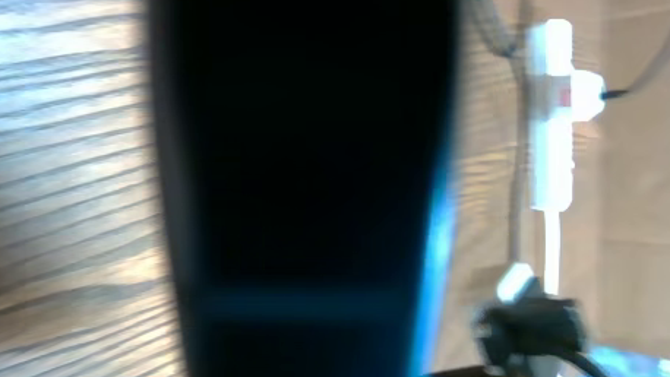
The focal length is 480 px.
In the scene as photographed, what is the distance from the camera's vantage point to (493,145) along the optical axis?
0.457 m

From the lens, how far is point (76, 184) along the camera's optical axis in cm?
16.2

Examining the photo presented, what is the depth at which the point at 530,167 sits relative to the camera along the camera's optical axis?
0.538 metres

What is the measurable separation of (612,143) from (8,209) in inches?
36.33

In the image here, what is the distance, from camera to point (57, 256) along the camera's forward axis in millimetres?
157

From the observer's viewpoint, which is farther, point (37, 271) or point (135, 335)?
point (135, 335)

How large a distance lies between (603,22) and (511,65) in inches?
16.77

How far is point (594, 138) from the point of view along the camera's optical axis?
0.782 meters

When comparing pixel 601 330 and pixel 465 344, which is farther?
pixel 601 330

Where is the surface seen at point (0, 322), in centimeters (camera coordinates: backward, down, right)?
(-14.3, 4.3, -10.7)

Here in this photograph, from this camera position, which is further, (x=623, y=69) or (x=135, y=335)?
(x=623, y=69)

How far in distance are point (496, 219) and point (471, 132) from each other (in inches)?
3.93

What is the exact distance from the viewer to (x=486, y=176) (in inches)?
17.47

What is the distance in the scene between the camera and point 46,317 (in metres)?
0.154

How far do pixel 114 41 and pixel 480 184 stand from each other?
34.1 cm

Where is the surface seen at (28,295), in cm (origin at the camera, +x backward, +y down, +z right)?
(-14.9, 3.6, -10.2)

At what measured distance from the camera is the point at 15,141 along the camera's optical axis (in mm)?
147

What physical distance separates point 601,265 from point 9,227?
3.115 ft

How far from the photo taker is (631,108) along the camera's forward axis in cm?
83.3

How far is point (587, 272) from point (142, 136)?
79.3cm

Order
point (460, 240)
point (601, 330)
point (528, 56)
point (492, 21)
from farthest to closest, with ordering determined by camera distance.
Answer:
point (601, 330) > point (528, 56) > point (492, 21) > point (460, 240)

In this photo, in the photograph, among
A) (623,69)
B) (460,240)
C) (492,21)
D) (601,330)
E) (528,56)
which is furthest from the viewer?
(601,330)

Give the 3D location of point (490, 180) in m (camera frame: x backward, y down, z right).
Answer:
(-0.453, -0.007, 0.145)
